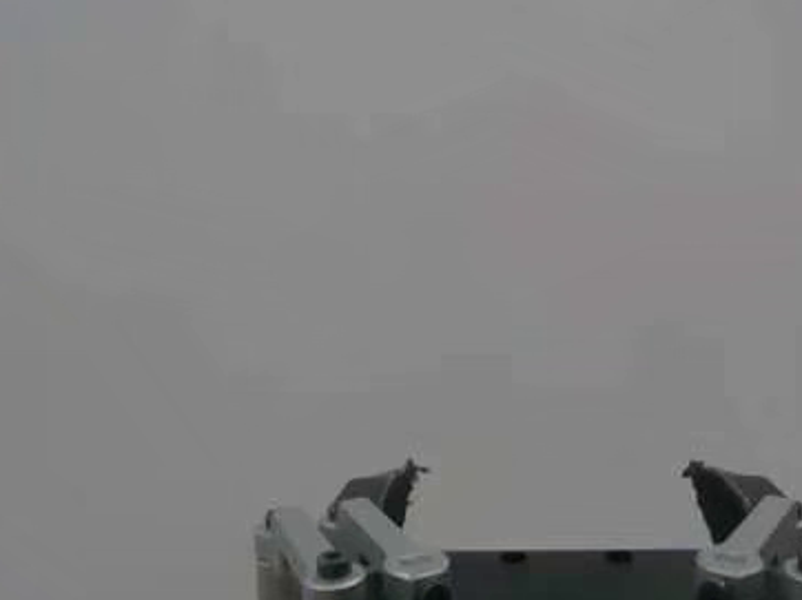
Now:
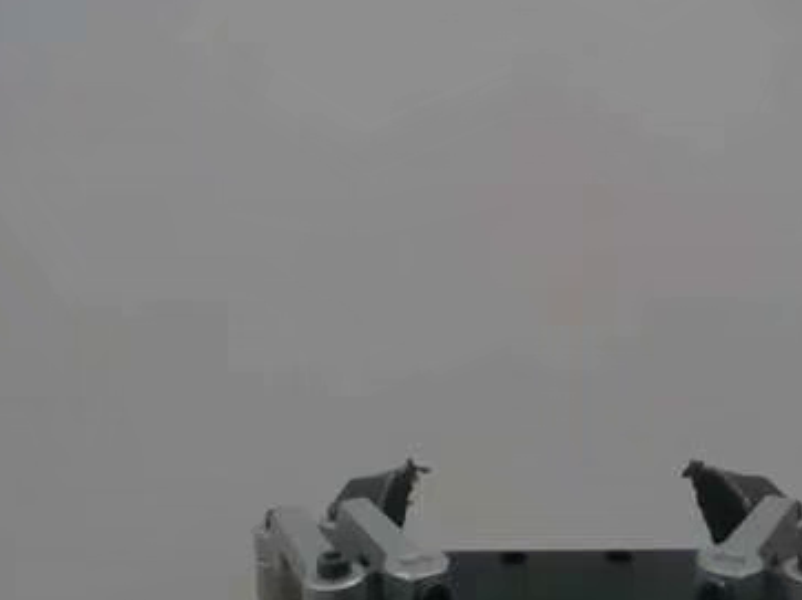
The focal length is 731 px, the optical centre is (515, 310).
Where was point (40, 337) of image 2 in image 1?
[11, 327]
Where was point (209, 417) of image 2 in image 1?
[182, 411]
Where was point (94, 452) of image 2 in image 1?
[63, 446]
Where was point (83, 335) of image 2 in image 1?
[54, 326]
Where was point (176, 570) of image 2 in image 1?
[145, 566]
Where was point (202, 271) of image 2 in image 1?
[179, 263]
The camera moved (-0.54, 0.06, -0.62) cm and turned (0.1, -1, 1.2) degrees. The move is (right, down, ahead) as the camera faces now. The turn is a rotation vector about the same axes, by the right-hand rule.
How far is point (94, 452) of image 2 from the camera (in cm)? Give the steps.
In image 1: (63, 446)
Lens distortion: small
Without the rotation = (63, 446) rotated by (-0.1, 1, -1.2) degrees = (83, 455)
Parallax in x = 83 - 94 = -11 px
Pixels from centre = 83 - 515 = -432 px
Depth = (focal length · move right - pixels from centre · move ahead) / parallax = (731 · (-0.54) - (-432) · (-0.62)) / (-11) = (-394.74 - 267.84) / (-11) = -662.58 / (-11) = 60.2 cm
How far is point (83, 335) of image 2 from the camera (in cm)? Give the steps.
In image 1: (54, 326)
Lens distortion: small
Without the rotation = (54, 326) rotated by (-0.1, 1, -1.2) degrees = (72, 337)
Parallax in x = 72 - 83 = -11 px
Pixels from centre = 72 - 515 = -443 px
Depth = (focal length · move right - pixels from centre · move ahead) / parallax = (731 · (-0.54) - (-443) · (-0.62)) / (-11) = (-394.74 - 274.66) / (-11) = -669.4 / (-11) = 60.9 cm
